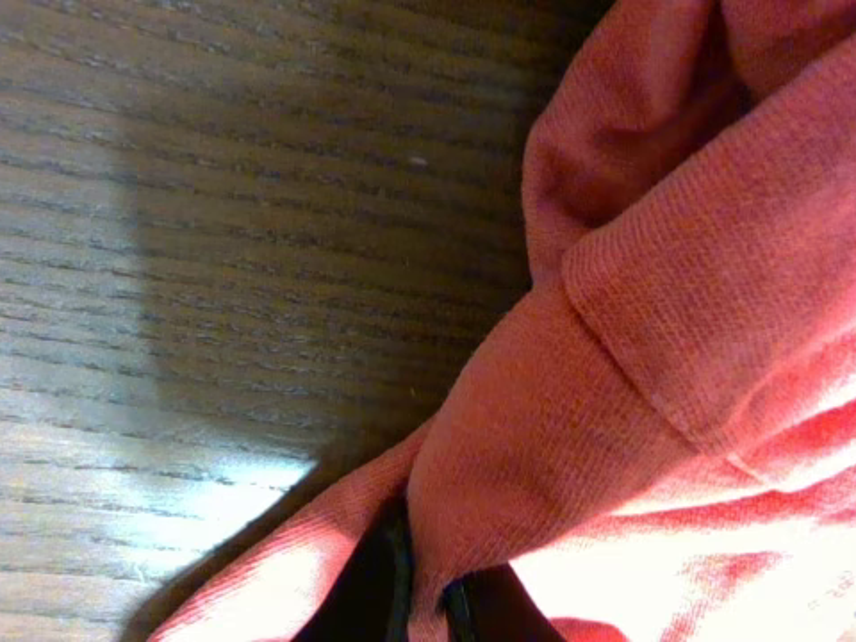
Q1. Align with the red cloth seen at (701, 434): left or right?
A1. Right

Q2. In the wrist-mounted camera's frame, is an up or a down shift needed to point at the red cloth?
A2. Up

